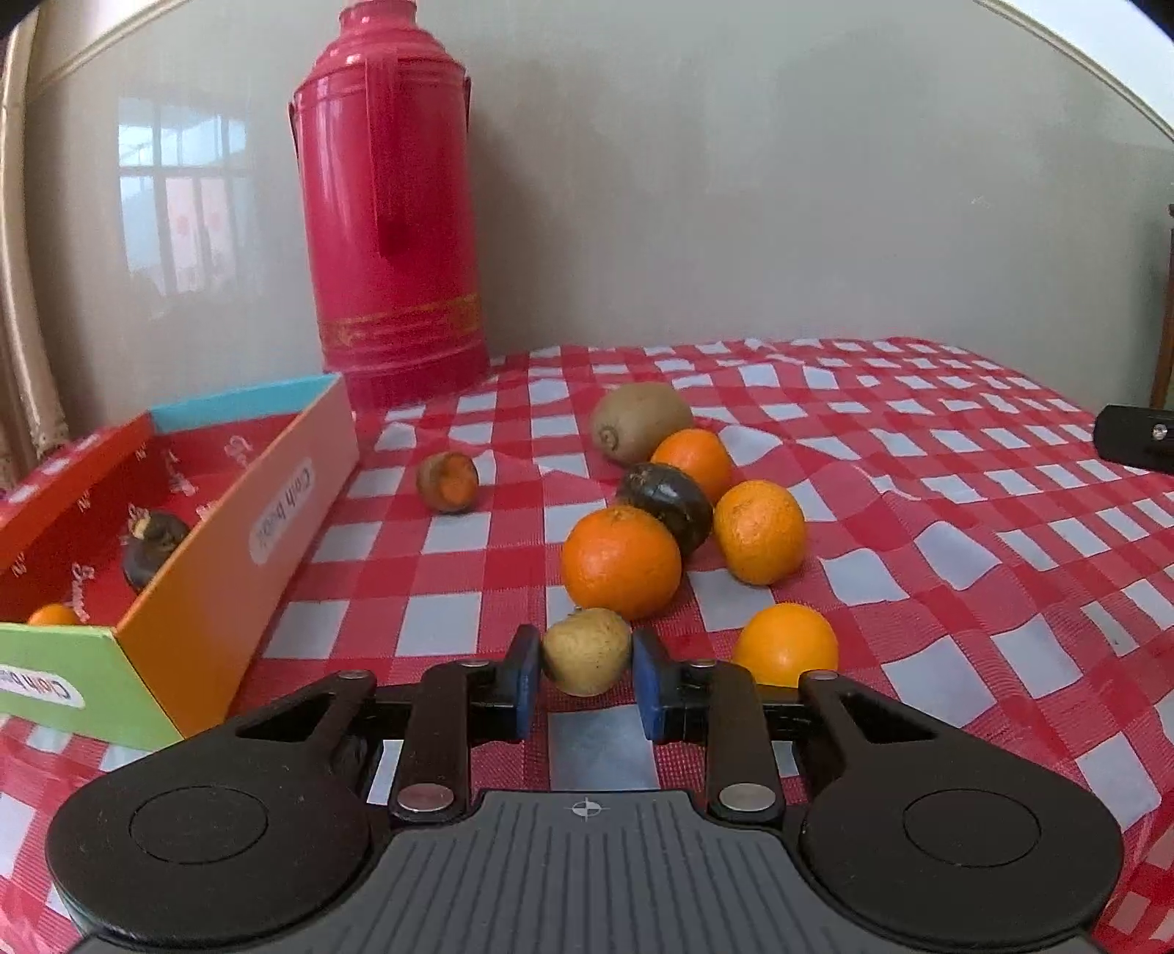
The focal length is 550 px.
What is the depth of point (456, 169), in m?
0.367
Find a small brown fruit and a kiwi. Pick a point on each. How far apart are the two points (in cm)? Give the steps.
Small brown fruit: at (450, 481), depth ≈ 25.5 cm
Kiwi: at (640, 420), depth ≈ 27.8 cm
Difference in the image plane ≈ 9.8 cm
Depth difference = 27.8 - 25.5 = 2.3 cm
Total distance = √(difference in the image plane² + depth difference²) = √(9.8² + 2.3²) = 10.1 cm
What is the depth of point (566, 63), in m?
0.412
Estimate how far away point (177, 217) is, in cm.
42.6
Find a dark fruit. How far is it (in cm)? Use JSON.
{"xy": [153, 543], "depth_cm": 19.6}
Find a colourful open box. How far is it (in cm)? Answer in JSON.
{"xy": [219, 573], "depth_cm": 15.9}
